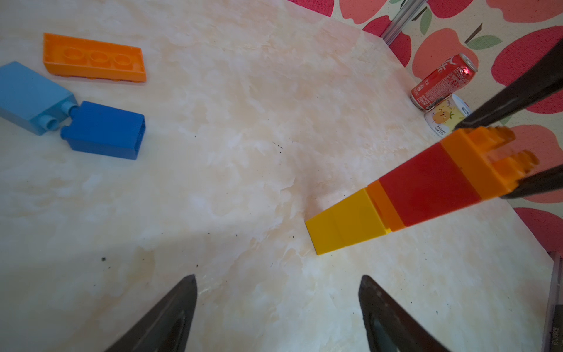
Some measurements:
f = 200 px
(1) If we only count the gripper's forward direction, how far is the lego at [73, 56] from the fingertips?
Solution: around 5 inches
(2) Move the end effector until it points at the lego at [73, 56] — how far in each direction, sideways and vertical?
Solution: 7 inches left, 4 inches up
